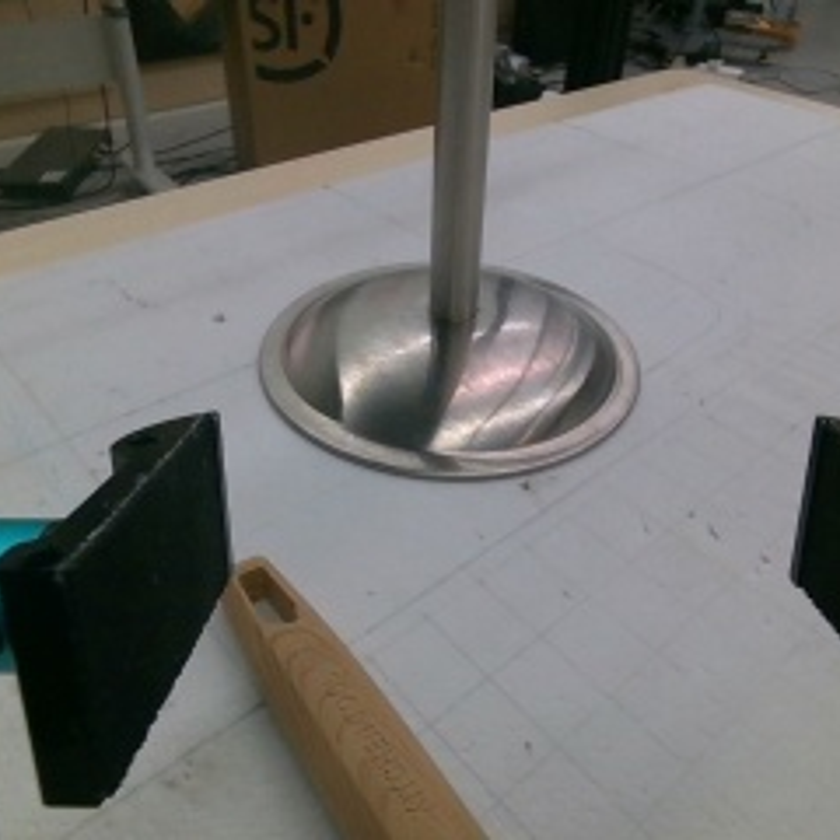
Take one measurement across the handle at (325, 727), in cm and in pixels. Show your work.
True span ≈ 2.4 cm
Edges: (293, 751), (378, 689)
Span in the image = √((378 - 293)² + (751 - 689)²) = 105 px
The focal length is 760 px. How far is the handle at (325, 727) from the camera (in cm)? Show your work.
Distance from the camera = focal length · true span / span in the image = 760 · 2.4 / 105 = 17.4 cm
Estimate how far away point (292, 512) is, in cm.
23.6
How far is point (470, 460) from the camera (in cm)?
25.3
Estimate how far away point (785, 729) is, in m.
0.185
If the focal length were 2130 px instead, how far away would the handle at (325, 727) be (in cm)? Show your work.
Distance from the camera = focal length · true span / span in the image = 2130 · 2.4 / 105 = 48.7 cm
